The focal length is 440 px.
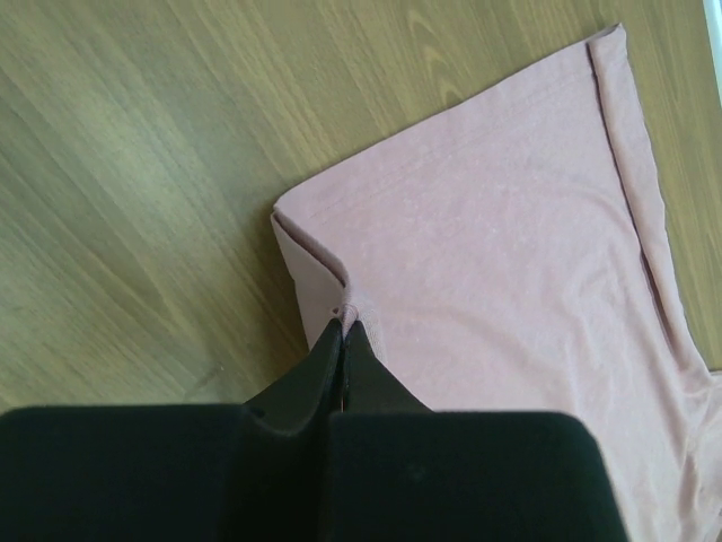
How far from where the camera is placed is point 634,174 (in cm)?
36.6

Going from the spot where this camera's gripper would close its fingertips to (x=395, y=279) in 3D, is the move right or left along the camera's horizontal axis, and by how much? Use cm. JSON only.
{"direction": "right", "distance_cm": 2.6}

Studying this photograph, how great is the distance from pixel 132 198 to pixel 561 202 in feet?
0.968

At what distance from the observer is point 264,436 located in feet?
0.136

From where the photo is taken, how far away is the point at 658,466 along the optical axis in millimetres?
462

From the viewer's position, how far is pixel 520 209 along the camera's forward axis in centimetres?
32.0

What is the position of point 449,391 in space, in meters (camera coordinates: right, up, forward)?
(0.060, -0.080, 0.307)

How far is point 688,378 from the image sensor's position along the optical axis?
0.472 metres

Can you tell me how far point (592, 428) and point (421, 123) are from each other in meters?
0.314

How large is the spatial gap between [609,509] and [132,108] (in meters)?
0.226

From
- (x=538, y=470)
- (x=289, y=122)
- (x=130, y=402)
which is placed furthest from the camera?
(x=289, y=122)

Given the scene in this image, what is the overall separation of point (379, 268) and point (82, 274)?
153mm

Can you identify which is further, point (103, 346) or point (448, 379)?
point (448, 379)

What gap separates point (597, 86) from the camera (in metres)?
0.346

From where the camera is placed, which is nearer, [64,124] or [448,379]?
[64,124]

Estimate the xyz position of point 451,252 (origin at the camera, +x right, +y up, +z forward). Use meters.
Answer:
(0.058, 0.016, 0.294)

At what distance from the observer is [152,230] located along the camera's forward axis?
8.15 inches

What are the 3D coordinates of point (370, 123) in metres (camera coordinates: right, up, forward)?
(0.004, 0.088, 0.255)

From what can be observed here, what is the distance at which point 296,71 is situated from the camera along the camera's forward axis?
231mm

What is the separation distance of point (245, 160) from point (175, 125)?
0.117 ft

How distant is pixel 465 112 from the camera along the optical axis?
285 millimetres

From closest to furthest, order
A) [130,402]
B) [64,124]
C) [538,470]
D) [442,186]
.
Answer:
[538,470] < [64,124] < [130,402] < [442,186]

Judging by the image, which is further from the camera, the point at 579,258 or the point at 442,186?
the point at 579,258

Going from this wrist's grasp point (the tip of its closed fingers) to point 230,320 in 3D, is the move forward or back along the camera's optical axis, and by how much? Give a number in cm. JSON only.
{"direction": "forward", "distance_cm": 8.0}

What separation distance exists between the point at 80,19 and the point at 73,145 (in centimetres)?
5.2

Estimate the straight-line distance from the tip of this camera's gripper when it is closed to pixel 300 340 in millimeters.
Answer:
106

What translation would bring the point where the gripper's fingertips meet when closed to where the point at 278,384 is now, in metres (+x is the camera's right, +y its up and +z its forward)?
(-0.012, -0.004, -0.057)
